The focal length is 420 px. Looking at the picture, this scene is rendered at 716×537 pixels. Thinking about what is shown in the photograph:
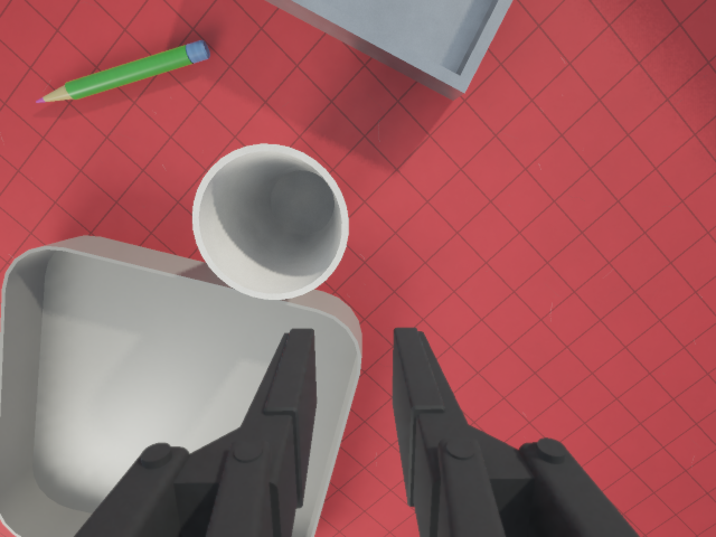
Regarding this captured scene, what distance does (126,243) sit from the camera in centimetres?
30.1

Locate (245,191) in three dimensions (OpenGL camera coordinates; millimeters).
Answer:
(-64, 43, -238)

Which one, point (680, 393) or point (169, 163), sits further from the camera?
point (680, 393)

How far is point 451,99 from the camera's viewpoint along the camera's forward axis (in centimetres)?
27.1

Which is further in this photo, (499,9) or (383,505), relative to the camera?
(383,505)

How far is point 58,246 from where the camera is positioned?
26.5cm

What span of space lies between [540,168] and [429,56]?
0.342 ft

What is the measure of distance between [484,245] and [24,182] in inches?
12.77

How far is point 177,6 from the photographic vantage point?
263 mm

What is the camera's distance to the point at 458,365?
321 mm

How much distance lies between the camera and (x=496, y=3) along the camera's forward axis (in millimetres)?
233

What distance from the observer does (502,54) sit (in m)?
0.266

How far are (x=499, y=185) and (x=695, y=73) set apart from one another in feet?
0.449

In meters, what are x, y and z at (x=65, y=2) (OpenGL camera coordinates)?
(-0.183, 0.166, -0.263)

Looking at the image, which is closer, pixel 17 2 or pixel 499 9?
pixel 499 9

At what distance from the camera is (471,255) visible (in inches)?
11.79

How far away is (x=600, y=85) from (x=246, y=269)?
24.9cm
